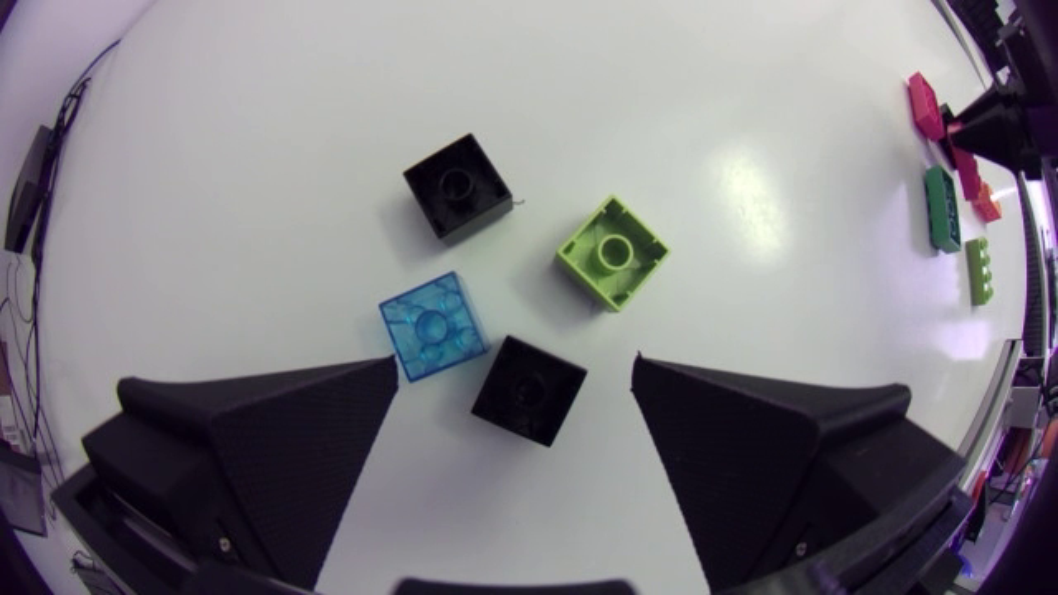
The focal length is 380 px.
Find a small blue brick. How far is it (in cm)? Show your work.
Position in the image: (432, 319)
Edges: (417, 287), (449, 365)
Apparent span = √((449 − 417)² + (365 − 287)²) = 84 px
Physical span ≈ 3.0 cm
Distance = focal length × physical span / apparent span = 380 × 3.0 / 84 = 13.6 cm
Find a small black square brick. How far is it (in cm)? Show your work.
Position in the image: (526, 395)
Edges: (488, 373), (568, 409)
Apparent span = √((568 − 488)² + (409 − 373)²) = 88 px
Physical span ≈ 3.2 cm
Distance = focal length × physical span / apparent span = 380 × 3.2 / 88 = 13.8 cm
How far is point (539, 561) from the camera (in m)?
0.14
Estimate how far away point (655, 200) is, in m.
0.16
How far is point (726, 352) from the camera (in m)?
0.15
